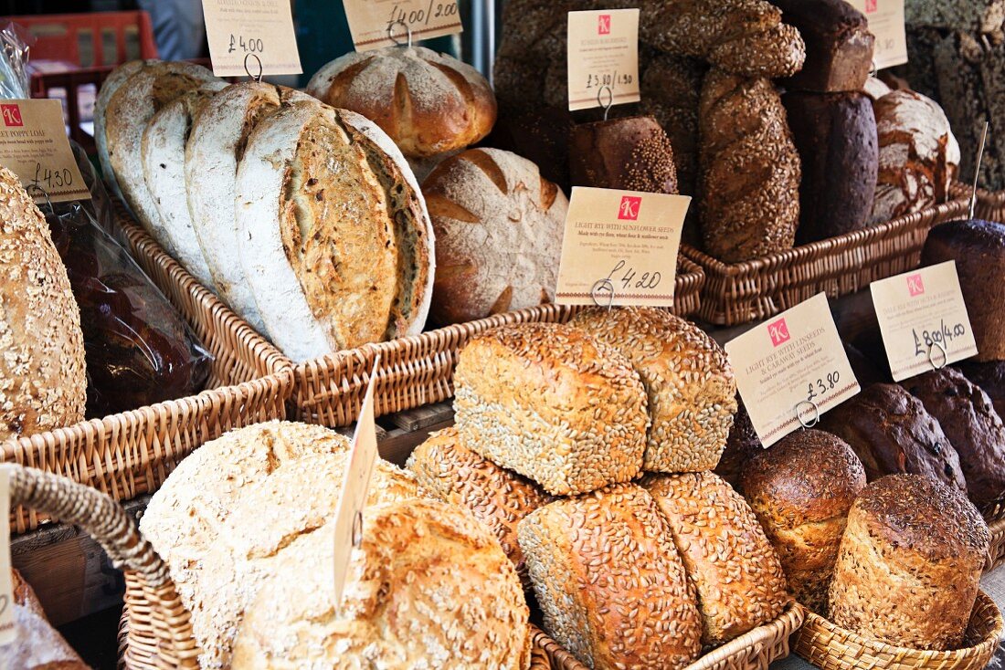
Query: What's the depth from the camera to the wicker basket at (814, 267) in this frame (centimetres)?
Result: 150.1
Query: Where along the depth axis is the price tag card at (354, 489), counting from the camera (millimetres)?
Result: 884
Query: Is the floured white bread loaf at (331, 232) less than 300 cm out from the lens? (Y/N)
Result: Y
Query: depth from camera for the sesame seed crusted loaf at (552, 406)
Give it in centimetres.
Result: 108.3
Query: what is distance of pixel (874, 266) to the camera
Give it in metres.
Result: 1.588
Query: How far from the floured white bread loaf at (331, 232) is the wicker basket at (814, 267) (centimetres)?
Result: 56.7
